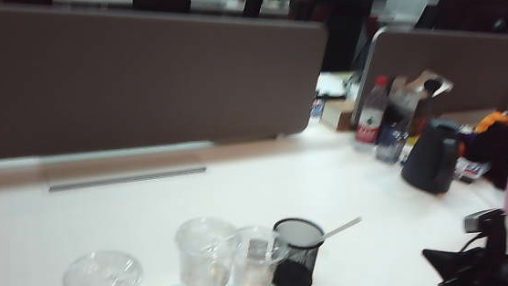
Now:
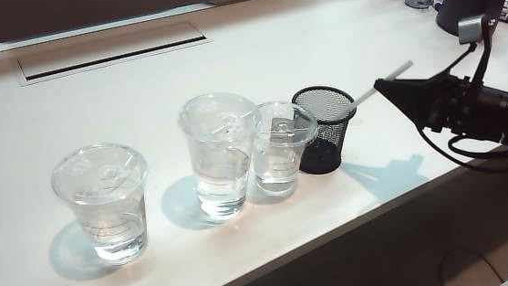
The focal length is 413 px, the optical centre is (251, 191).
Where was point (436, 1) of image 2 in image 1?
[401, 158]
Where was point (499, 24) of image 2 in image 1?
[453, 182]
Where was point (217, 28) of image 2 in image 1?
[217, 163]
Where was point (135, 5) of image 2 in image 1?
[151, 139]
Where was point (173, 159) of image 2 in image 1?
[164, 269]
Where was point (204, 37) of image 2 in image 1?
[206, 169]
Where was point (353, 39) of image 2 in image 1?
[330, 182]
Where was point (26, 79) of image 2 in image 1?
[50, 189]
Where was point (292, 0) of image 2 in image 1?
[282, 146]
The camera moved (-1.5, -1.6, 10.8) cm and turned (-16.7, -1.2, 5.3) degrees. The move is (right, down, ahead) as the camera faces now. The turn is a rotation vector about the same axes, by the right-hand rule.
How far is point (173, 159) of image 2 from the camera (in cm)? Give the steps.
In image 1: (164, 269)
Lens distortion: small
With the camera's turn undone = (164, 269) rotated by (16.7, 1.2, -5.3) degrees = (176, 155)
Shift in y = 155 - 159 = -4 px, too small to triangulate
Depth by eye ≈ 64.4 cm
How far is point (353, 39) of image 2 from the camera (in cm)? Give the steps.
In image 1: (330, 182)
Lens distortion: small
With the camera's turn undone = (330, 182) rotated by (16.7, 1.2, -5.3) degrees = (337, 49)
Shift in x = 337 - 353 = -16 px
Pixels from centre = 337 - 251 = 86 px
Depth = (focal length * move right - pixels from centre * move ahead) / shift = (413 * (-1.5) - 86 * 10.8) / (-16) = (-619.5 - 928.8) / (-16) = -1548.3 / (-16) = 96.8 cm
